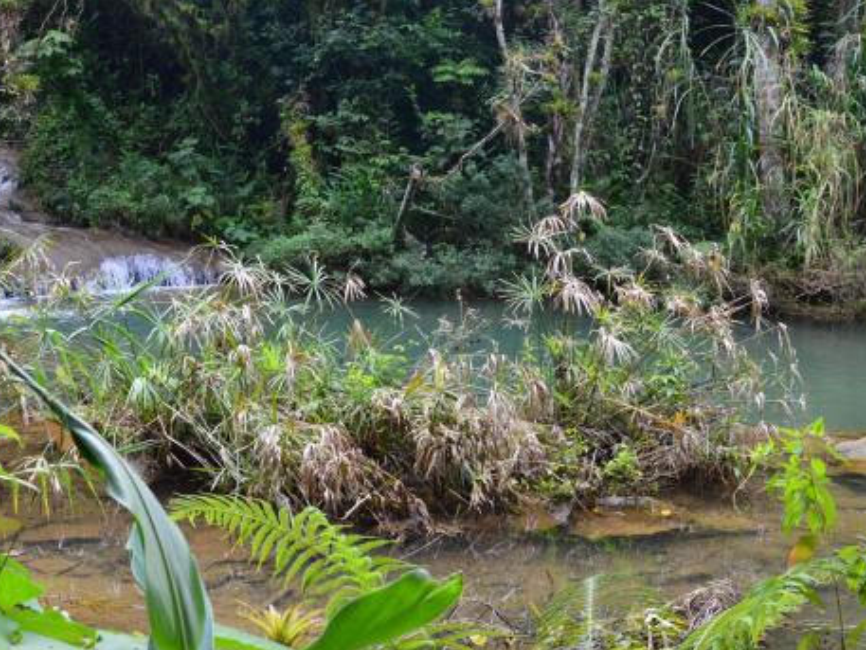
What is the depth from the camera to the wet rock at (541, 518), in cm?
439.1
